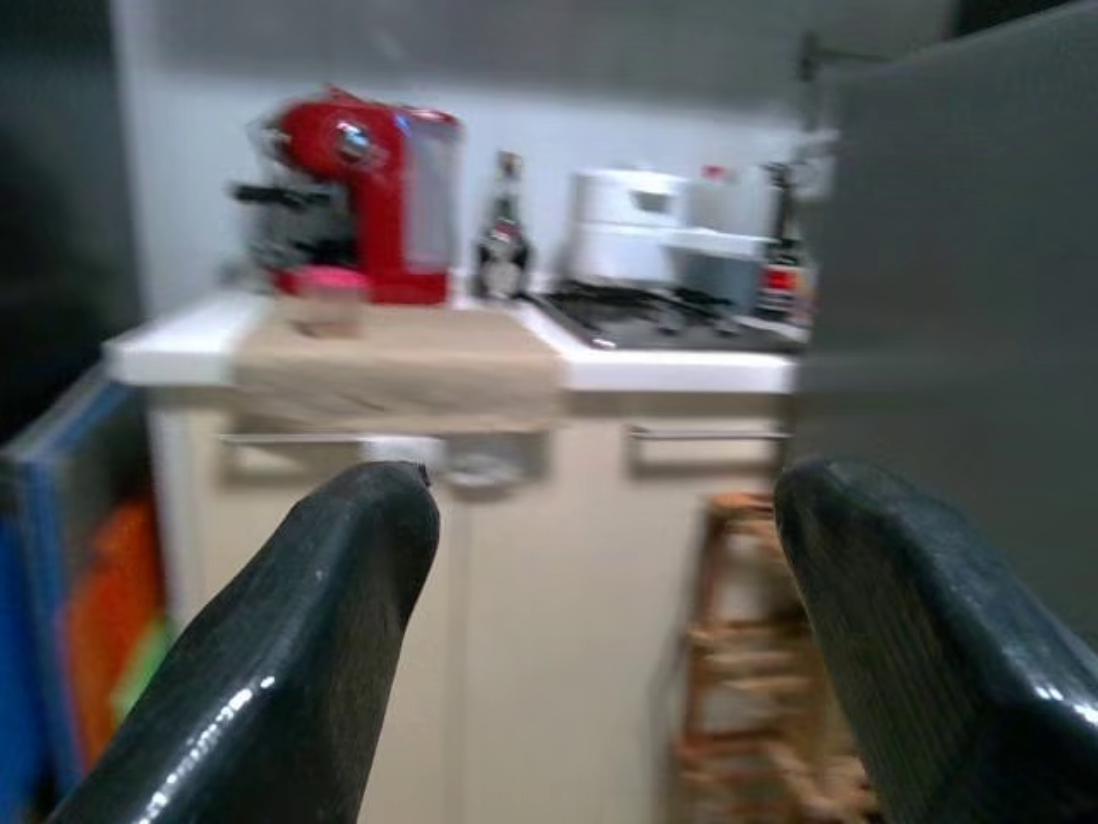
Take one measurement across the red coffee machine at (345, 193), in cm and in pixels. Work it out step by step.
Real span: about 27.4 cm
Edges: (266, 183), (453, 208)
Span in the image = sqrt((453 - 266)^2 + (208 - 183)^2) = 189 px
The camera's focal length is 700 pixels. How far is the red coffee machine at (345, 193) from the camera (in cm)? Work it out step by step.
Distance = focal length * real span / span in the image = 700 * 27.4 / 189 = 101.5 cm
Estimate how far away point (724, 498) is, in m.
0.826
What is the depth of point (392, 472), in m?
0.092
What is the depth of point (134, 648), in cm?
71.2
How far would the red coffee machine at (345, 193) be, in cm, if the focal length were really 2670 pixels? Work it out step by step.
Distance = focal length * real span / span in the image = 2670 * 27.4 / 189 = 387.1 cm
